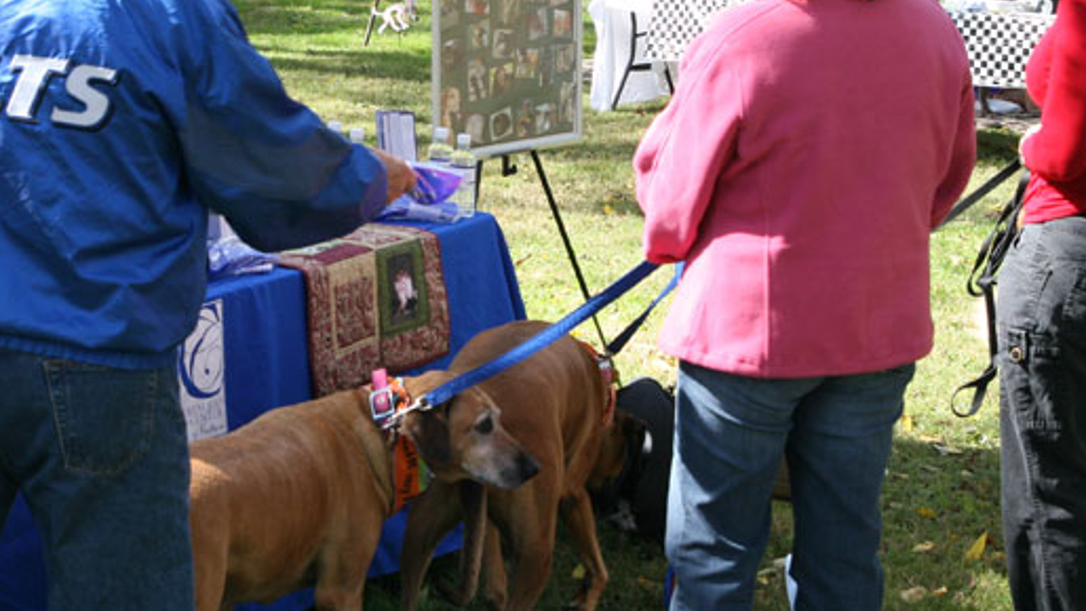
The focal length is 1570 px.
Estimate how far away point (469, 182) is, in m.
4.219
